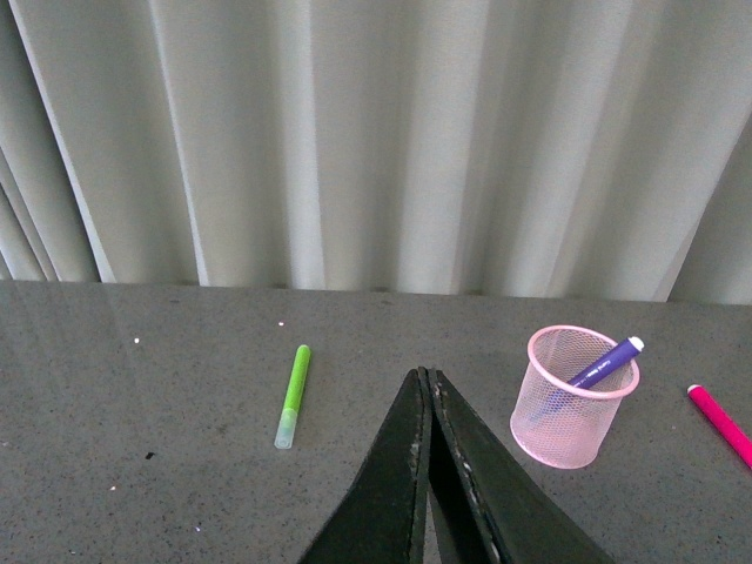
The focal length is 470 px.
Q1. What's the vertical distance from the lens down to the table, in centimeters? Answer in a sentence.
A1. It's 34.3cm up.

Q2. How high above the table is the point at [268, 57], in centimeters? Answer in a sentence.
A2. Its height is 29.6cm.

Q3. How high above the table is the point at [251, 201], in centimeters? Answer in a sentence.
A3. It's 12.3cm up.

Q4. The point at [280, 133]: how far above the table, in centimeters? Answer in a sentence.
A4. Its height is 21.3cm.

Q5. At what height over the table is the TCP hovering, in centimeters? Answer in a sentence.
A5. The tips are 27.3cm up.

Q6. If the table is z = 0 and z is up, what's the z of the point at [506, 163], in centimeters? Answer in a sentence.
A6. Its height is 18.5cm.

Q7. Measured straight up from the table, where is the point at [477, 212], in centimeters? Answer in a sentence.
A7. Its height is 12.1cm.

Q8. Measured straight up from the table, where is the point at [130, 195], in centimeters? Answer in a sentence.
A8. It's 12.8cm up.

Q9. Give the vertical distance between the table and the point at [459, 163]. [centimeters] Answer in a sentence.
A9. Its height is 19.3cm.

